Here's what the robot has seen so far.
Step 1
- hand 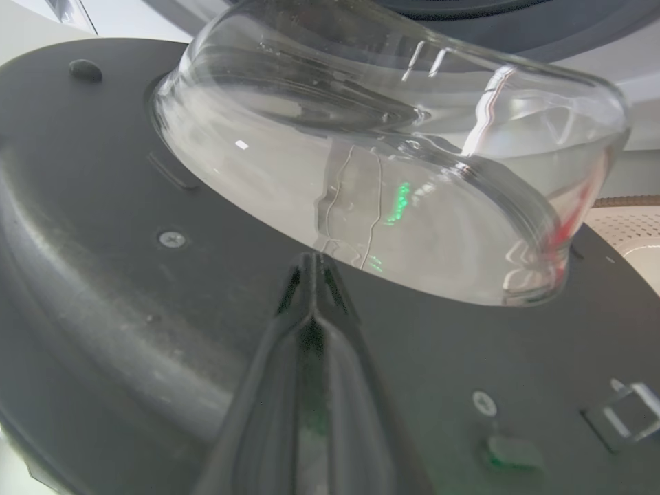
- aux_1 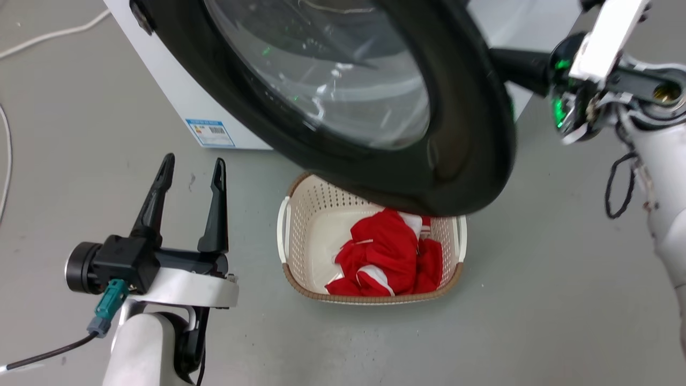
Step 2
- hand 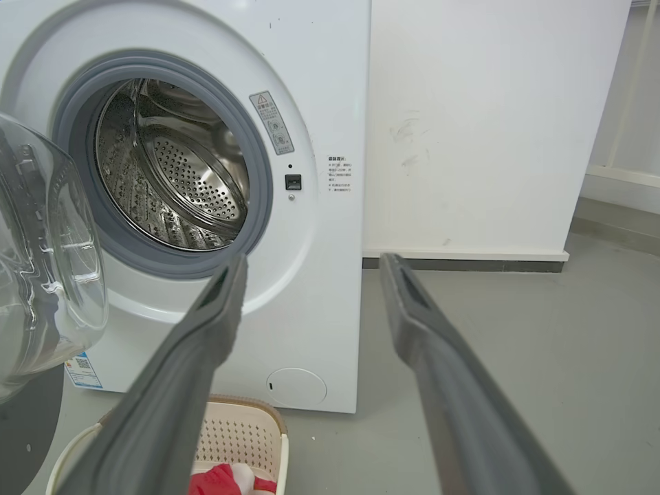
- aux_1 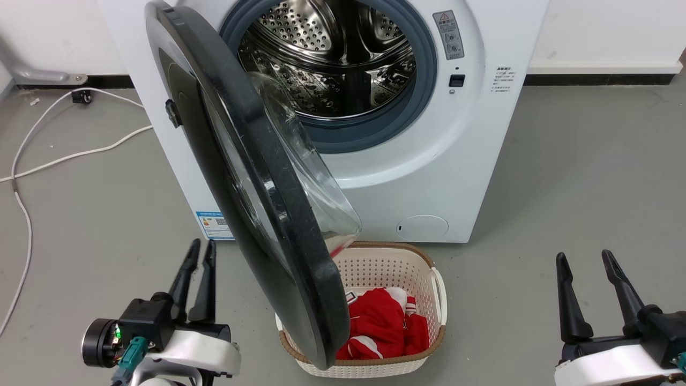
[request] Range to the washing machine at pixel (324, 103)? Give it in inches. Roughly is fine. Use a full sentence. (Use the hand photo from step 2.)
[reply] In camera coordinates, the washing machine at pixel (324, 103) has a depth of 16 in.
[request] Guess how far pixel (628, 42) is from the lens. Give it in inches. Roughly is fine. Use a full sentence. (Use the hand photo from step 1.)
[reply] The camera sees pixel (628, 42) at a depth of 11 in.
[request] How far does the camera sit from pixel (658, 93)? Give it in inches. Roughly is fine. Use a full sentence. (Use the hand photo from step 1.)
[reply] The distance between the lens and pixel (658, 93) is 12 in.
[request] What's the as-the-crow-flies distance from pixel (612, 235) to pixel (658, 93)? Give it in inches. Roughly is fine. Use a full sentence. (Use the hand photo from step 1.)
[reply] A straight line from pixel (612, 235) to pixel (658, 93) would be 10 in long.
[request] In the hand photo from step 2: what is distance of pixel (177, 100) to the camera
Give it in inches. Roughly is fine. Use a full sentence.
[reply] The photo places pixel (177, 100) at a depth of 30 in.
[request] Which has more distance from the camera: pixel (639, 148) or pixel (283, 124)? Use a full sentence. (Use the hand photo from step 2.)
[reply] Given pixel (283, 124) and pixel (639, 148), the farther one from the lens is pixel (639, 148).
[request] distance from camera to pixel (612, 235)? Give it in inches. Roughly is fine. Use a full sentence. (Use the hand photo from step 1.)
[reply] From where the picture was taken, pixel (612, 235) is about 20 in away.
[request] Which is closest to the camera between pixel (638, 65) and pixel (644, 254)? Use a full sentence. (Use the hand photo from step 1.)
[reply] The nearer to the camera, of pixel (638, 65) and pixel (644, 254), is pixel (638, 65).
